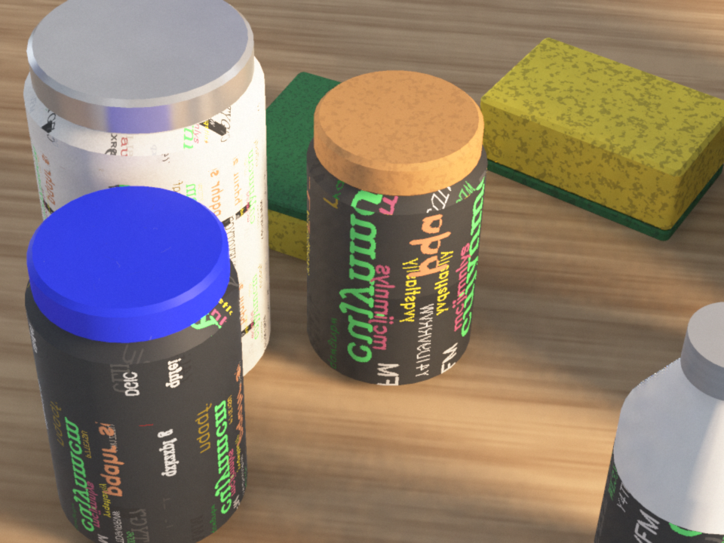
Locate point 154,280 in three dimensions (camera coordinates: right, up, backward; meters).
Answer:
(-0.067, -0.003, -0.473)

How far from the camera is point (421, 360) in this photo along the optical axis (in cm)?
59.7

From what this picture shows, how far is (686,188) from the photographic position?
0.676 meters

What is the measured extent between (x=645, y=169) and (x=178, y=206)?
0.833ft

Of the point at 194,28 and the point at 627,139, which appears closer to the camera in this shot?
the point at 194,28

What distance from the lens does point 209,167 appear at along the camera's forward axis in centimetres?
52.4

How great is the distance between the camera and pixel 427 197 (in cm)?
54.5

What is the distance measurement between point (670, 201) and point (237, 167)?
0.228 metres

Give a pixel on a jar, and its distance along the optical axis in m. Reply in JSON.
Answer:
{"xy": [139, 364], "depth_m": 0.473}

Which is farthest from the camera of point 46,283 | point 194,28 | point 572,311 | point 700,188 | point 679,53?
point 679,53

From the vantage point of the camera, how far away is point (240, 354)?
1.693ft

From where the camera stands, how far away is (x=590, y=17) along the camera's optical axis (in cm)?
83.1

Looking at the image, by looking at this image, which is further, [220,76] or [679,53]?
[679,53]

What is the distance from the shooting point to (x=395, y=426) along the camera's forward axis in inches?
23.41

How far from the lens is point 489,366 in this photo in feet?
2.038

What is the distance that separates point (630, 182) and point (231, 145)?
0.743ft

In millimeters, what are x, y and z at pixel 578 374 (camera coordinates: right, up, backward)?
(91, -43, -619)

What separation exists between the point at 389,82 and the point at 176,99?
102 mm
